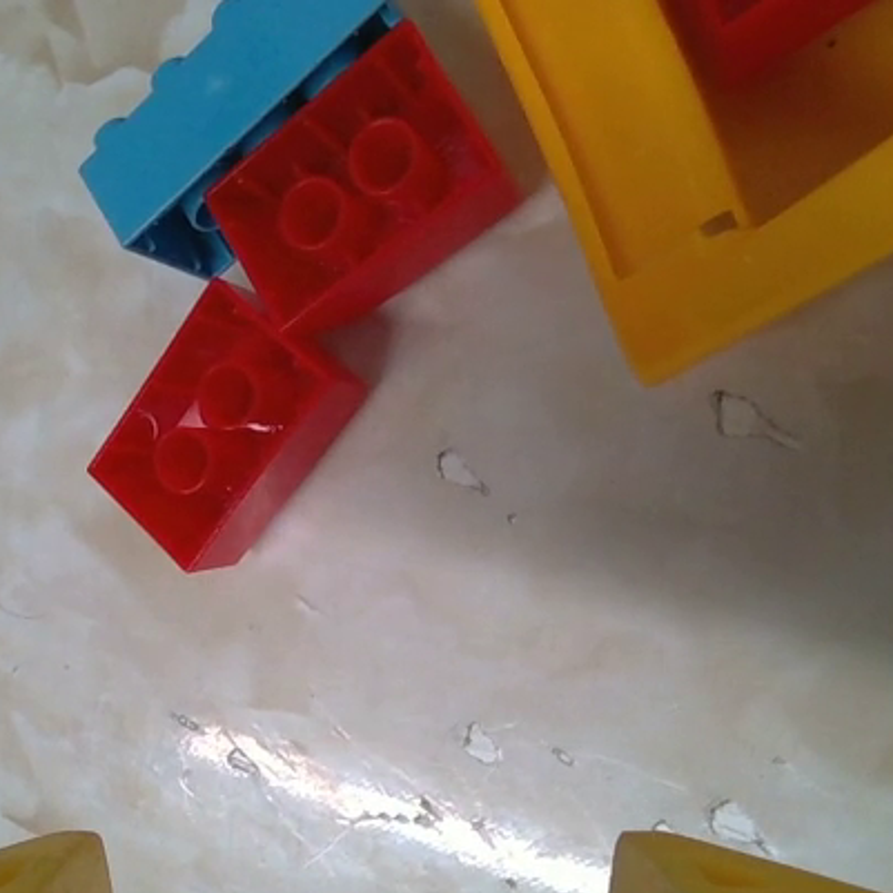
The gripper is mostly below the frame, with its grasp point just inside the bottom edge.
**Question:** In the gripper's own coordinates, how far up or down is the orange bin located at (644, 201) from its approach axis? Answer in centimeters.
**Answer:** It's 6.3 centimeters up.

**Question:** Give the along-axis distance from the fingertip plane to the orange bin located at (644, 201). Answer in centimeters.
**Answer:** That'd be 5.8 centimeters.

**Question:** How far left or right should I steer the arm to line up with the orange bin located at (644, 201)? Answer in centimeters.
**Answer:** Roughly 3.9 centimeters to the right.

